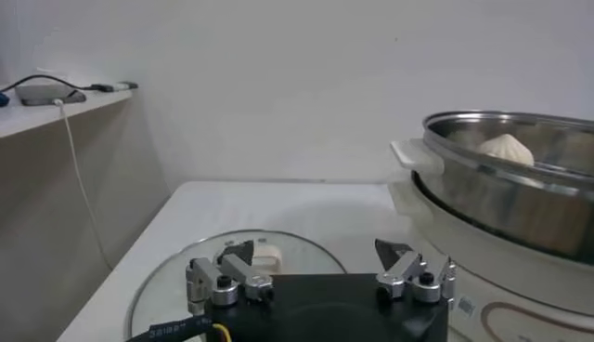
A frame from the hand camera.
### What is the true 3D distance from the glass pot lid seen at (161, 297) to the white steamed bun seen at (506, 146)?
50.7 cm.

